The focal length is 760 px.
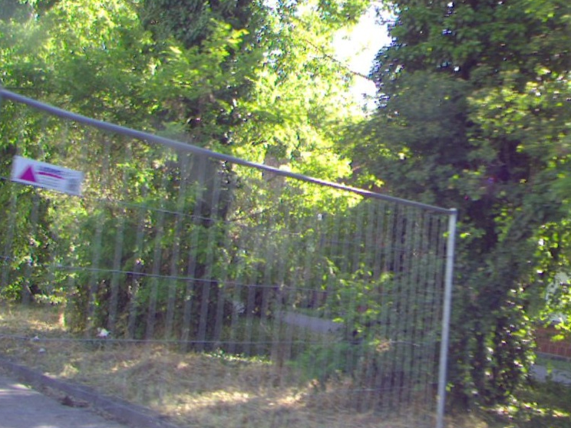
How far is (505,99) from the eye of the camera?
692 cm

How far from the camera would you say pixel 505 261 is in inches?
276

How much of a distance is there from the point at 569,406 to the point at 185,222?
5562mm

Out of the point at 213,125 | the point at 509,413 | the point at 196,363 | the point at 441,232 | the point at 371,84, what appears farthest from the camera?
the point at 213,125

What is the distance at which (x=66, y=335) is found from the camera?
10552mm

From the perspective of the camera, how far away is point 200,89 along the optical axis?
8514 millimetres

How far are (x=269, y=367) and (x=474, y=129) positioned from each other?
13.7 ft

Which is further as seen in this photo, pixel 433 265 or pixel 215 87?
pixel 215 87

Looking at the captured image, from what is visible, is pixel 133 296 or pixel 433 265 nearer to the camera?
pixel 433 265

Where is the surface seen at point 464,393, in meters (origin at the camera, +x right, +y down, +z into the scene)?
(1.78, 1.71, 7.31)

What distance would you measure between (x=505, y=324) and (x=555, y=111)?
2.38m

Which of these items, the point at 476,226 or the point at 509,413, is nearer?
the point at 476,226

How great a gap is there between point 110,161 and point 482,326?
6.26 metres

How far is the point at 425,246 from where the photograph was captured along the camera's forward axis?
23.6 feet

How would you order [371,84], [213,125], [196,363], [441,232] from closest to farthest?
[441,232]
[371,84]
[196,363]
[213,125]

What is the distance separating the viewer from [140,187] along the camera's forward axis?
10.4 m

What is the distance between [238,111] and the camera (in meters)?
9.95

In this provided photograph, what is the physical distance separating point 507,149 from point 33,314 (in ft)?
25.6

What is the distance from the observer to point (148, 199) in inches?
368

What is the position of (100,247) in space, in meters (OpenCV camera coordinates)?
(-2.03, 0.36, 8.64)

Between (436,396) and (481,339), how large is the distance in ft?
2.31

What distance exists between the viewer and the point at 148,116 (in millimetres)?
9569

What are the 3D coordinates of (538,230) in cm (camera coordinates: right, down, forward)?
(236, 15, 686)
